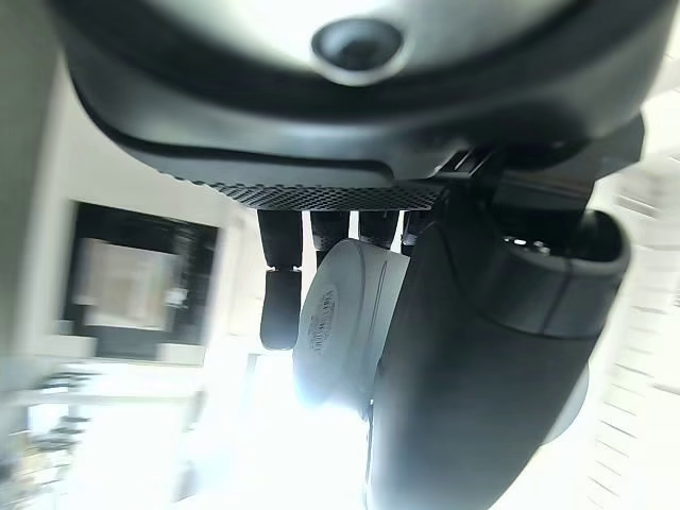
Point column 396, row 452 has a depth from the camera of 75 mm.
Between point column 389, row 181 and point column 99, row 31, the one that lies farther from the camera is point column 389, row 181.
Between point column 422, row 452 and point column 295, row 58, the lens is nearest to point column 295, row 58.
